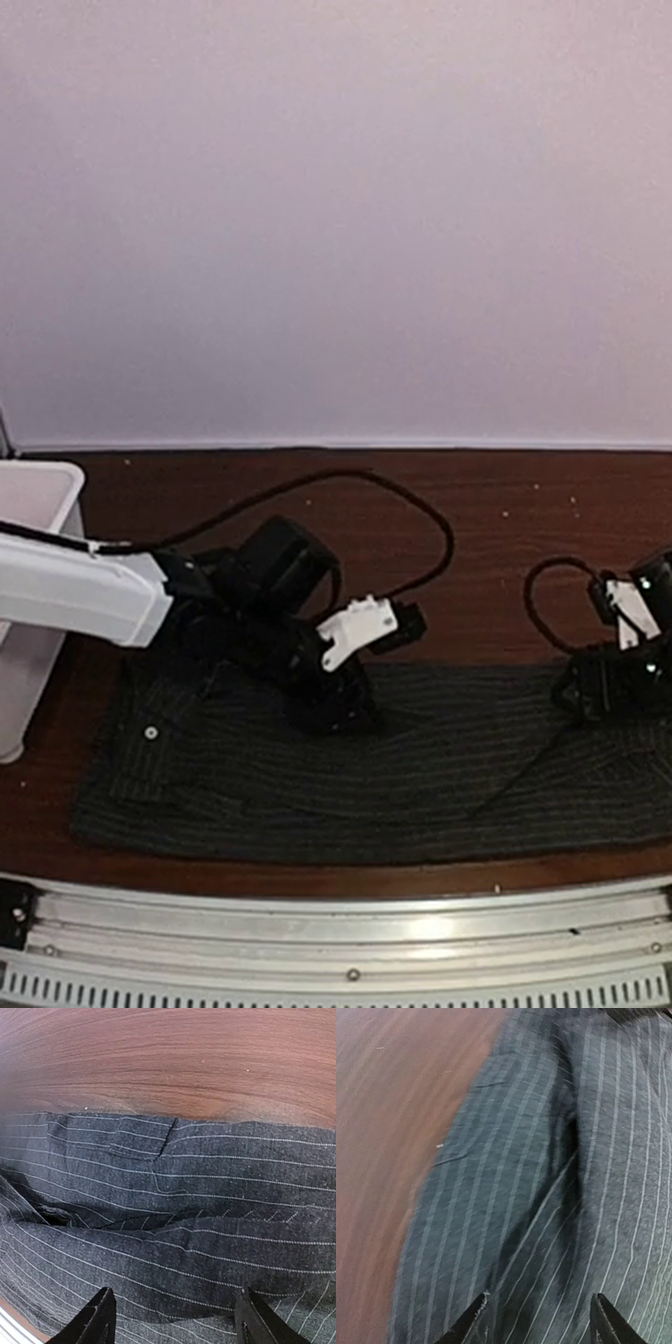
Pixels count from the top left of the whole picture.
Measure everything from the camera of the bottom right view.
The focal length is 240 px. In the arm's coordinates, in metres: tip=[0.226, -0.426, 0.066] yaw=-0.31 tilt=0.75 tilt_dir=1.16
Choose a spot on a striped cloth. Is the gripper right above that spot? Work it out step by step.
Striped cloth: at (624, 1148)
Spot straight below the gripper: (535, 1291)
Gap right in the picture: about 0.050 m
Gap up in the picture: about 0.082 m
Picture right, in the arm's axes = (cos(yaw), sin(yaw)) = (cos(-0.31), sin(-0.31)) = (0.952, -0.305)
Picture up, in the arm's axes = (-sin(yaw), cos(yaw)) = (0.305, 0.952)
Move = gap right * picture right + gap up * picture up = 0.050 * (0.952, -0.305) + 0.082 * (0.305, 0.952) = (0.073, 0.063) m
New position = tip + move = (0.226, -0.426) + (0.073, 0.063) = (0.299, -0.363) m
Length of the move = sqrt(0.073^2 + 0.063^2) = 0.096 m
Lined up (within 0.02 m)? 0.096 >= 0.02, so no
